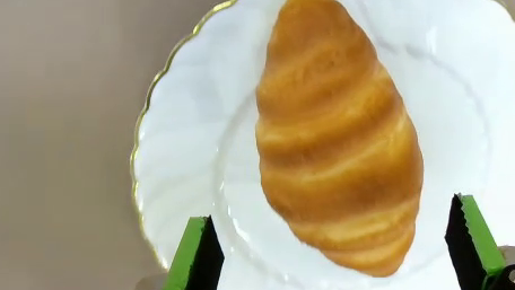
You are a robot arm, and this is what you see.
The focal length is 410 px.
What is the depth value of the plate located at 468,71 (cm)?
18.3

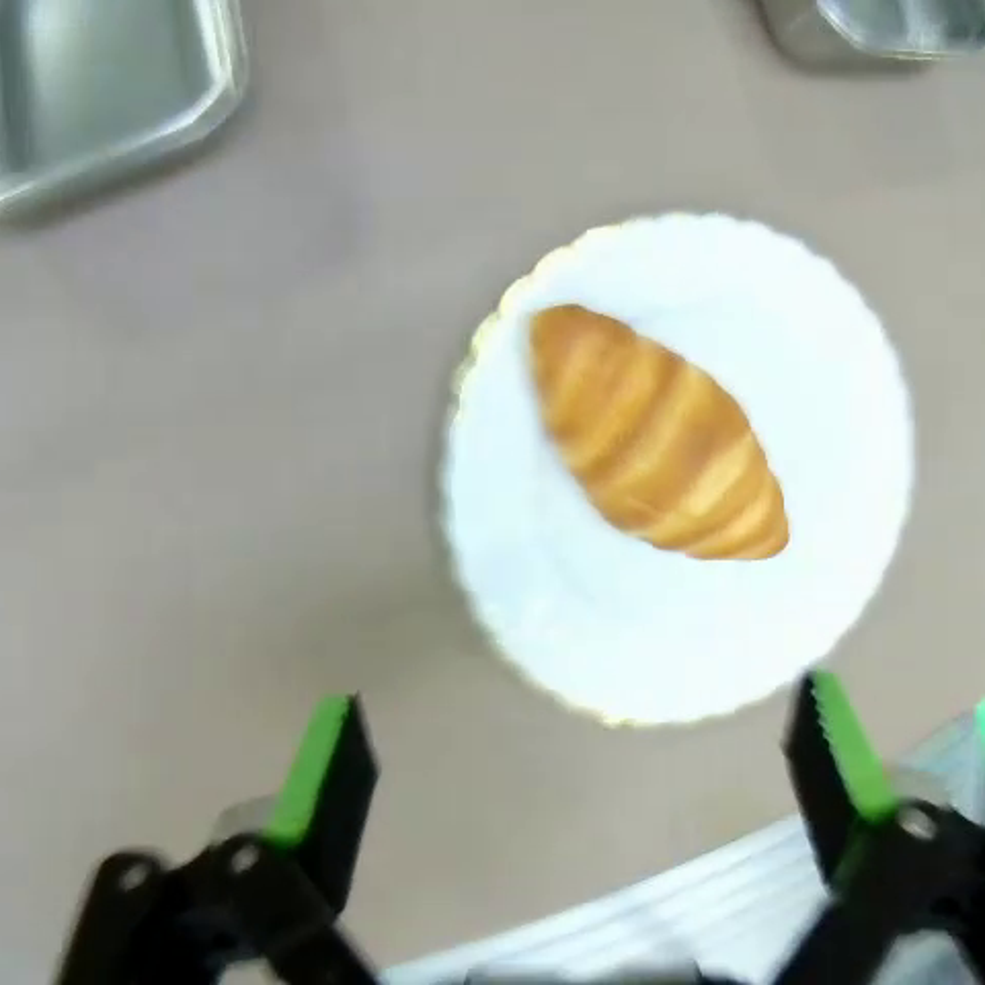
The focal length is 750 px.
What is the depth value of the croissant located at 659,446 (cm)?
26.7

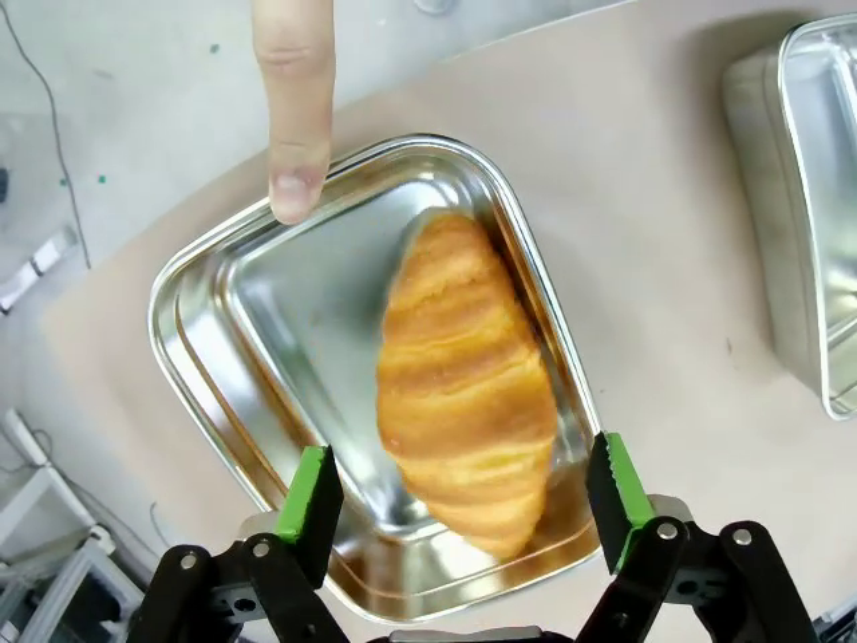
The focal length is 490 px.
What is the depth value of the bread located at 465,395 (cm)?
16.5

